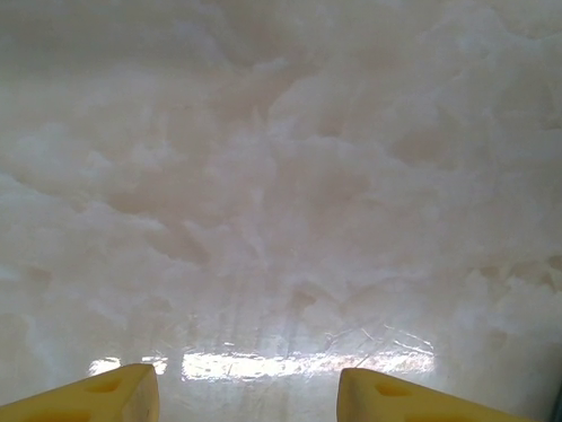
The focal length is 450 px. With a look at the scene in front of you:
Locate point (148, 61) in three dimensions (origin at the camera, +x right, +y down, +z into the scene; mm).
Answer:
(-55, -62, 181)

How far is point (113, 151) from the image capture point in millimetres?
184

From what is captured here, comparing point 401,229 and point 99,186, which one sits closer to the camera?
point 99,186

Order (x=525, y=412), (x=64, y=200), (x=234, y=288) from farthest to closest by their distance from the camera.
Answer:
(x=525, y=412)
(x=234, y=288)
(x=64, y=200)

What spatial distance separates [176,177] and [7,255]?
8.1 cm

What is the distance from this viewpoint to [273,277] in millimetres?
208

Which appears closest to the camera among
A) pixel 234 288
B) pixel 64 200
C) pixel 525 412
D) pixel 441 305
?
pixel 64 200

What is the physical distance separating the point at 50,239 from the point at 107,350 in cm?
5.8

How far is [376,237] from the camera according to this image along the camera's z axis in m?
0.215

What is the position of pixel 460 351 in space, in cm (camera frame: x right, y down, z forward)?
(9.3, 7.3, 23.6)

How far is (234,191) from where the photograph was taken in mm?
197

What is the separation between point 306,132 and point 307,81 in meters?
0.022

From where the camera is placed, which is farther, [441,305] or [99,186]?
[441,305]

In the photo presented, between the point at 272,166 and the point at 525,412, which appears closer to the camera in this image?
the point at 272,166

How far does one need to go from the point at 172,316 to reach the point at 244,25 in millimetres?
132

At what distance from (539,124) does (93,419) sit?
22.9 cm

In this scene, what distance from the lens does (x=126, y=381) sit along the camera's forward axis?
0.259 ft

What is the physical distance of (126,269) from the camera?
0.636 ft

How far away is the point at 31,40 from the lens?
17.0 centimetres

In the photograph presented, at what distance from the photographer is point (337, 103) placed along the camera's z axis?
0.200m

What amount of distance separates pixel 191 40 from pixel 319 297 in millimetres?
129

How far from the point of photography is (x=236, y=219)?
20.0 cm

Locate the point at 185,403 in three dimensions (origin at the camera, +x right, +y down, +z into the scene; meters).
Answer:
(-0.047, 0.094, 0.211)
